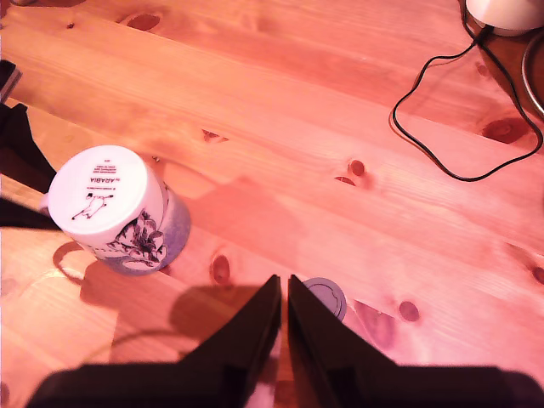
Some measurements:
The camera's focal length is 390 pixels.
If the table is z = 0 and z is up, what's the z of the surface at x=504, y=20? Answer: Its height is 2.1cm.
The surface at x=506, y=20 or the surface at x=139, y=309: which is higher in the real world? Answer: The surface at x=506, y=20 is higher.
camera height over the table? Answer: The camera is at 30.8cm.
